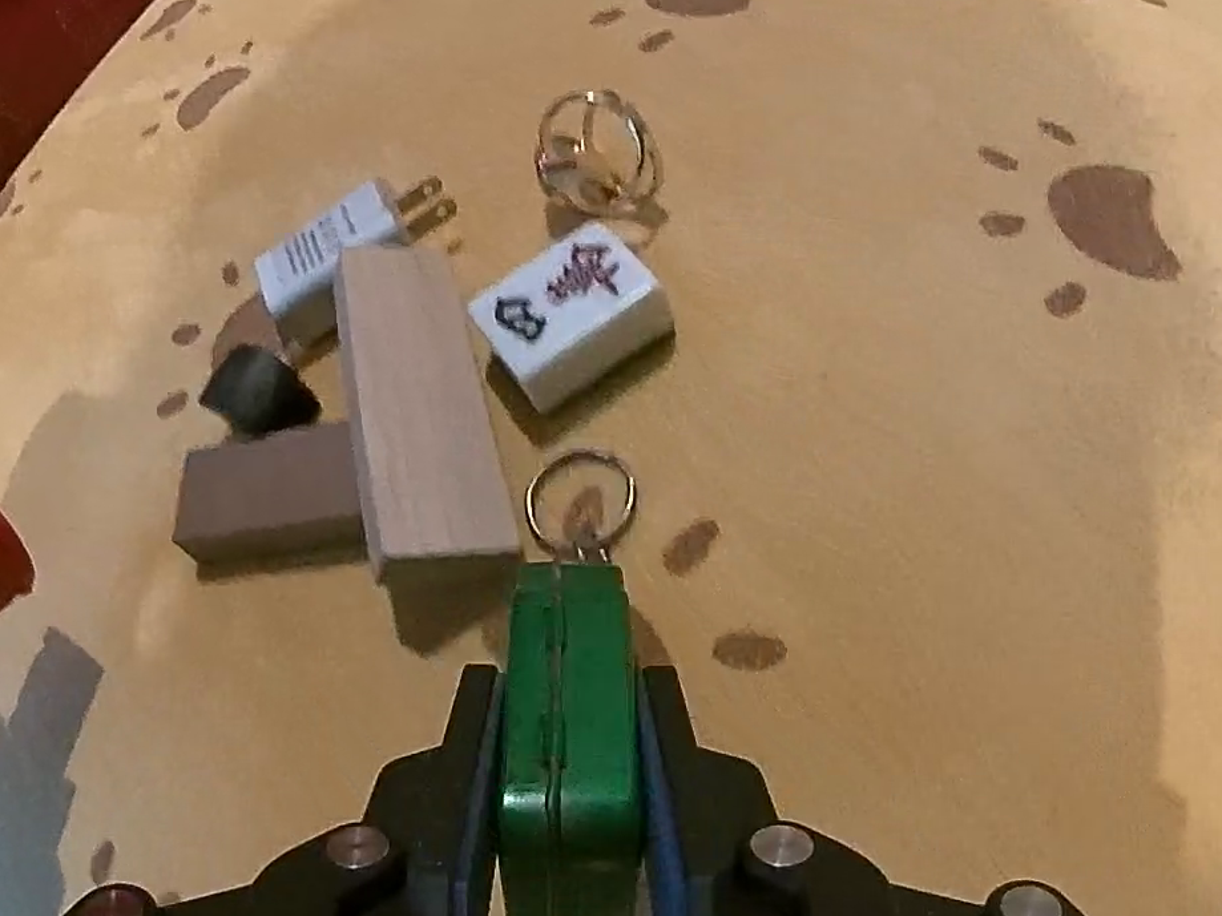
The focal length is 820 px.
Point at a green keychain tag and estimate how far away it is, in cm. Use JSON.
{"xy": [567, 766], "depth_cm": 9.9}
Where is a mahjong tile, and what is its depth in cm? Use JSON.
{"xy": [580, 314], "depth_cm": 18.0}
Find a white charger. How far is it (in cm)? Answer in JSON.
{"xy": [325, 247], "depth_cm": 21.1}
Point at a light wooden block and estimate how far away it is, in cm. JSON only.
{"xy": [420, 406], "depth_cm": 18.2}
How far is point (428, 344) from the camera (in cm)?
19.1
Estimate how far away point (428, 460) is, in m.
0.176
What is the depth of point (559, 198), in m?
0.221
